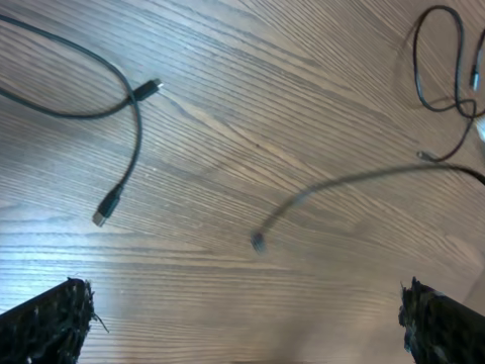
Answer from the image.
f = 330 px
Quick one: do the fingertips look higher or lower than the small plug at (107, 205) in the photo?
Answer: lower
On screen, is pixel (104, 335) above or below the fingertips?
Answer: below
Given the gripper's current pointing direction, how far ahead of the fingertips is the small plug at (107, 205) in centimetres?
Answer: about 24.0 centimeters
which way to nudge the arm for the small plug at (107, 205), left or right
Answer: left
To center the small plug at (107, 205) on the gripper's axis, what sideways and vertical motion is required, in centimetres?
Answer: left 15.8 centimeters; down 10.9 centimeters
